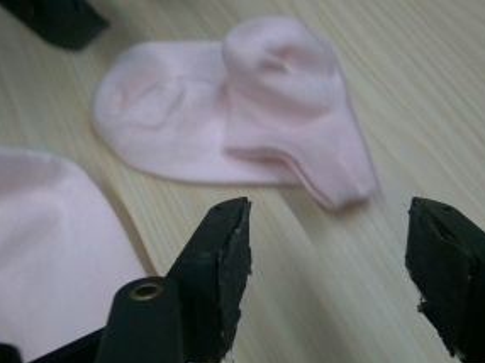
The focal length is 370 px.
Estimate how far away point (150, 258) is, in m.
0.152
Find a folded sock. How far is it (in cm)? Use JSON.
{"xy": [245, 119], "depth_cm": 17.7}
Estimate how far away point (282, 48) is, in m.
0.156
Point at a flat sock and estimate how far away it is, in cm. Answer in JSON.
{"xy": [16, 236], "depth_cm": 14.7}
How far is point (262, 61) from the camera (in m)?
0.155
